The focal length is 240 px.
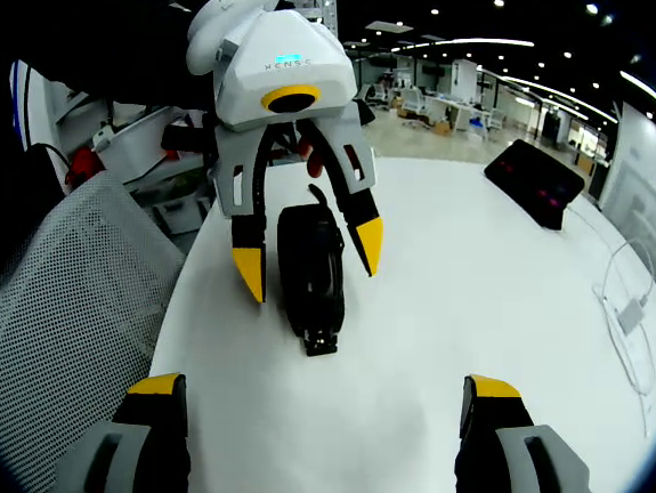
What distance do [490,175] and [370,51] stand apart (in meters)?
5.07

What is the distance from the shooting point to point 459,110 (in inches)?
122.20

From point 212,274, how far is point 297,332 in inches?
5.17

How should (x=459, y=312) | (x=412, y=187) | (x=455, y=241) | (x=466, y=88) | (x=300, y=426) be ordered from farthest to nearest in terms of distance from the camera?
(x=466, y=88) → (x=412, y=187) → (x=455, y=241) → (x=459, y=312) → (x=300, y=426)

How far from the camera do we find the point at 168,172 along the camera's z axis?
0.92 metres

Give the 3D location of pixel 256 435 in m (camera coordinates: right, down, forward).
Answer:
(-0.048, 0.127, 0.122)

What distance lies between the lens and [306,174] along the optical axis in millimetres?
470

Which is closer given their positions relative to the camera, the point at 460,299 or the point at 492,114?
the point at 460,299

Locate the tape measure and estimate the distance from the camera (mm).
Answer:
(310, 267), 164 mm

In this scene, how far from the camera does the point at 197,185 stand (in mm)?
1288

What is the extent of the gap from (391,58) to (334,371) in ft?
18.35

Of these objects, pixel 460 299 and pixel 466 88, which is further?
pixel 466 88

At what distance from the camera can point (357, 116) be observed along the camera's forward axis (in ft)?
0.48

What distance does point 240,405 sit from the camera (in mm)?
139

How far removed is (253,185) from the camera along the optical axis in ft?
0.52

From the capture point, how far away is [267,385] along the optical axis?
15.4 centimetres

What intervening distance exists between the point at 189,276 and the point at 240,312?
9.4 cm

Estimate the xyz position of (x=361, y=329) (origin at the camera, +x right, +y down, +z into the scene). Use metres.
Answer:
(0.028, 0.069, 0.194)
